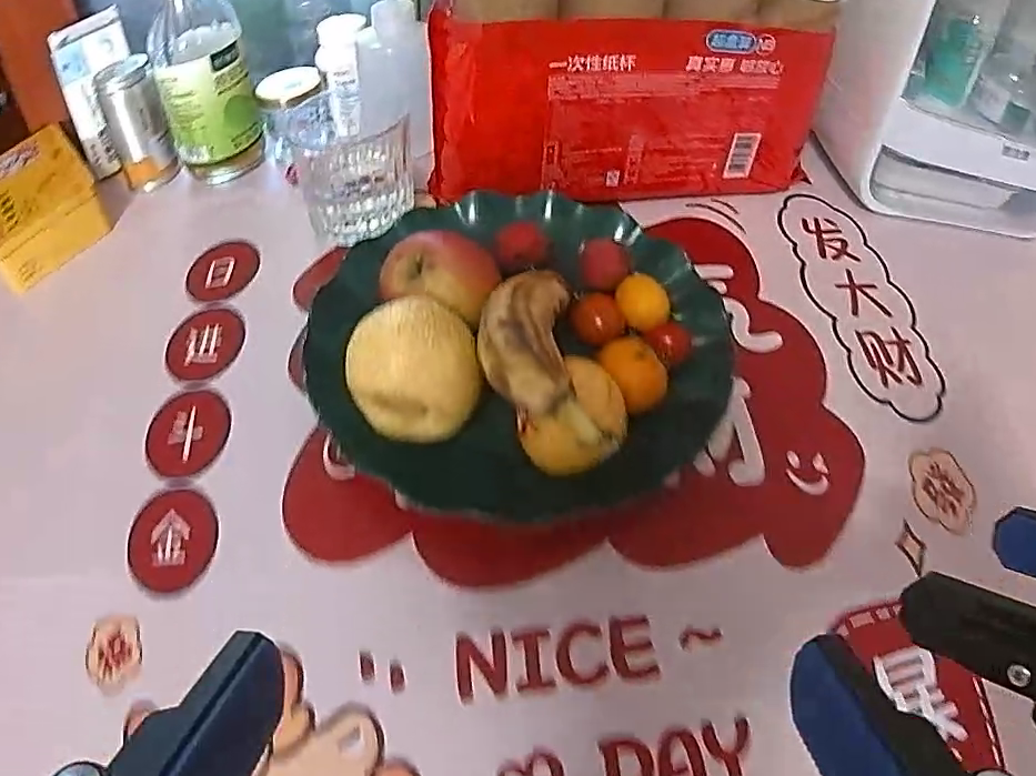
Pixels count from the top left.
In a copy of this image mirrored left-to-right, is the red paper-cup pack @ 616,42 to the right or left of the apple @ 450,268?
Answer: Left.
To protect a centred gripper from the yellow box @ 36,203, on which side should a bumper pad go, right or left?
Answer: Left.
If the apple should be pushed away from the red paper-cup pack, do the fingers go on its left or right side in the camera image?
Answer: Right.
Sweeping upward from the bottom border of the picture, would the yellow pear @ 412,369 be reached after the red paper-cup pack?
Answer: No.
